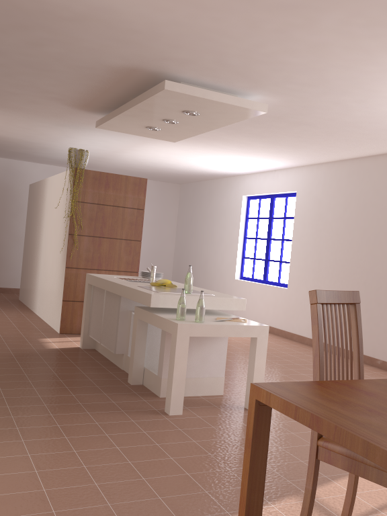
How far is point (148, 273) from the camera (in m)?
6.575
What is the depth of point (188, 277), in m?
4.910
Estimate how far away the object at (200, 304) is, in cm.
435.0
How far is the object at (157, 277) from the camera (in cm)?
658.5
